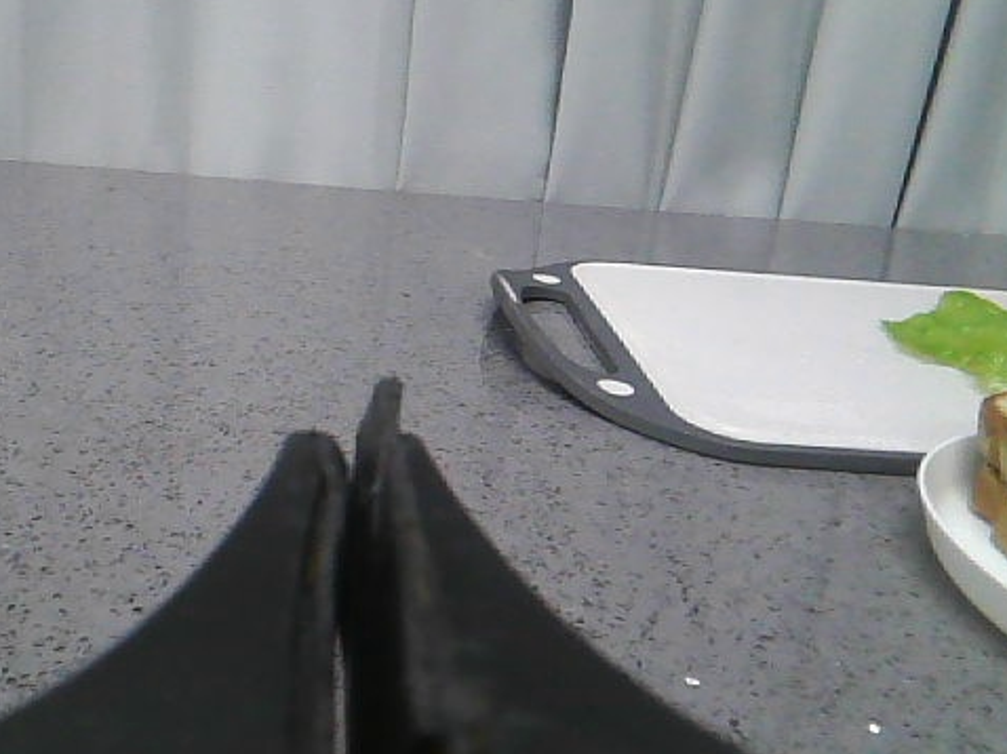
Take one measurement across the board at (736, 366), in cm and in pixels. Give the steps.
Actual size: about 20.9 cm
Opposite edges: (520, 350), (975, 385)
Size in the image = sqrt((975 - 520)^2 + (385 - 350)^2) = 456 px
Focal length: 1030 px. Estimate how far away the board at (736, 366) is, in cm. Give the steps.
Distance from the camera = focal length * actual size / size in the image = 1030 * 20.9 / 456 = 47.2 cm
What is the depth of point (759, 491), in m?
0.373
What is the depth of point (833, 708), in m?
0.263
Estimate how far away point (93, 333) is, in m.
0.462
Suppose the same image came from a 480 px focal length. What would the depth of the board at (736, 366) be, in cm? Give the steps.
Distance from the camera = focal length * actual size / size in the image = 480 * 20.9 / 456 = 22.0 cm
